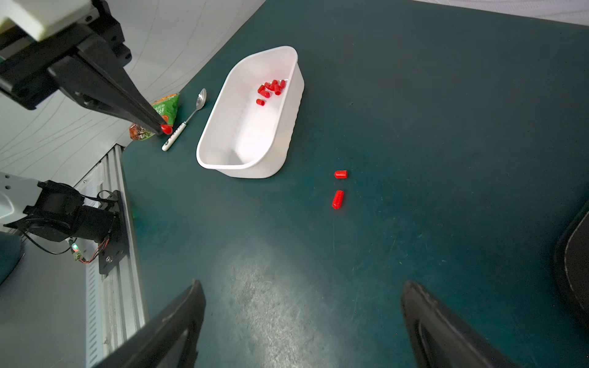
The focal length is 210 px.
- Work out how far the screw protection sleeves at (271,89) is from the camera's viewpoint. (in cm) Digits only.
= 46
- How far is the storage box at (248,139) from my fingertips? (in cm) Digits only.
= 38
- how far left-right is the screw protection sleeves at (271,89) relative to the hand
(in cm) Digits only. Positive means right.
= -7
